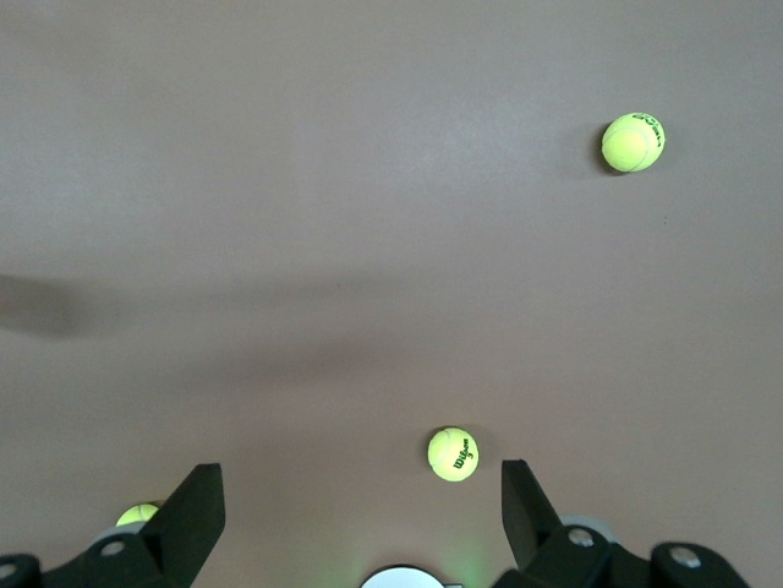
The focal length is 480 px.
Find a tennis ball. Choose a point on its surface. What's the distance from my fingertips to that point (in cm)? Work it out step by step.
Where the fingertips would meet: at (363, 468), depth ≈ 16.4 cm
Tennis ball: at (634, 140), depth ≈ 53.5 cm
Forward = object depth - fingertip depth = 53.5 - 16.4 = 37.1 cm
Right of the fingertips ≈ 28.4 cm
Down from the fingertips ≈ -23.7 cm
Total distance = √(forward² + right² + down²) = √(37.1² + 28.4² + (-23.7)²) = 52.4 cm
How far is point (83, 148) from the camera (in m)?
0.605
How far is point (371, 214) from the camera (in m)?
0.615
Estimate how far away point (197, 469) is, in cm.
15.2
